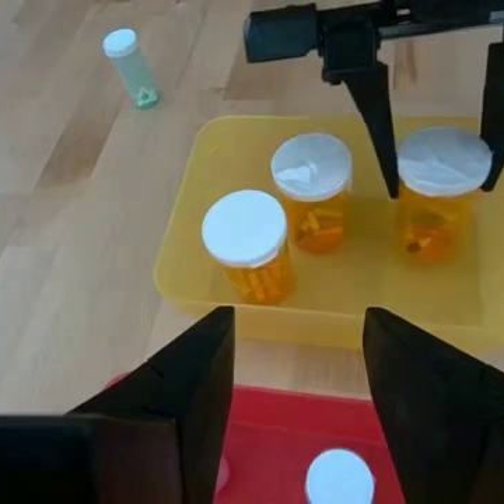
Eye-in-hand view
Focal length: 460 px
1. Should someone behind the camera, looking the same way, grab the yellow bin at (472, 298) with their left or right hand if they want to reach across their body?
Left.
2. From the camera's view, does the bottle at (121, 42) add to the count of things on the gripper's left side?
Yes.
